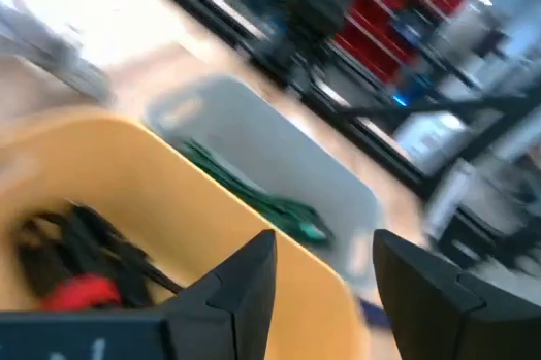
<question>Is the pixel column number of the yellow bin located at (82, 156) lower than that of the image's centre column?</question>
<answer>Yes</answer>
<question>To retreat from the yellow bin located at (82, 156), should a gripper at the image's centre head left or right in the picture?</question>
<answer>Right</answer>
